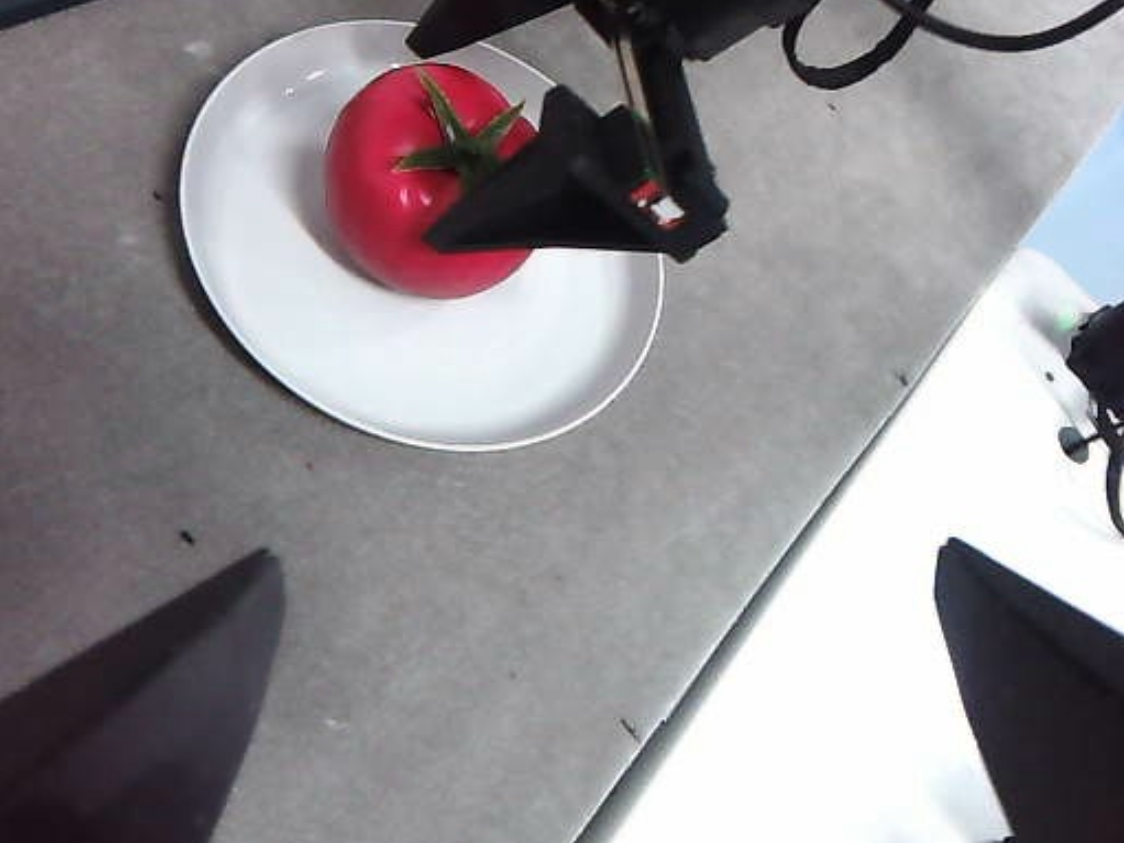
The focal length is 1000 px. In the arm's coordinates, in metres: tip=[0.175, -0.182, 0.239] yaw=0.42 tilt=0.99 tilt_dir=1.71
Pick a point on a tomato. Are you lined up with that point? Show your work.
Tomato: pixel (416, 119)
Going straight down, the gripper lands at: (330, 814)
Offset right in the image ≈ -0.013 m, ignoring height (the point only appears right of the landing spot because of the viewpoint)
Offset up in the image ≈ 0.206 m
Image right, in the arm's axes = (cos(yaw), sin(yaw)) = (cos(0.42), sin(0.42)) = (0.913, 0.408)
Image up, in the arm's axes = (-sin(yaw), cos(yaw)) = (-0.408, 0.913)
Move = offset right × image right + offset up × image up = -0.013 × (0.913, 0.408) + 0.206 × (-0.408, 0.913) = (-0.096, 0.183) m
Target = tip + move = (0.175, -0.182) + (-0.096, 0.183) = (0.079, 0.001) m
Length of the move = √((-0.096)² + 0.183²) = 0.207 m
Lined up (within 0.02 m)? 0.207 ≥ 0.02, so no
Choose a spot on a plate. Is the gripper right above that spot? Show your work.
Plate: pixel (500, 368)
Going straight down, the gripper lands at: (330, 814)
Offset right in the image ≈ 0.040 m
Offset up in the image ≈ 0.155 m
Image right, in the arm's axes = (cos(yaw), sin(yaw)) = (cos(0.42), sin(0.42)) = (0.913, 0.408)
Image up, in the arm's axes = (-sin(yaw), cos(yaw)) = (-0.408, 0.913)
Move = offset right × image right + offset up × image up = 0.040 × (0.913, 0.408) + 0.155 × (-0.408, 0.913) = (-0.027, 0.158) m
Target = tip + move = (0.175, -0.182) + (-0.027, 0.158) = (0.148, -0.024) m
Length of the move = √((-0.027)² + 0.158²) = 0.160 m
Lined up (within 0.02 m)? 0.160 ≥ 0.02, so no
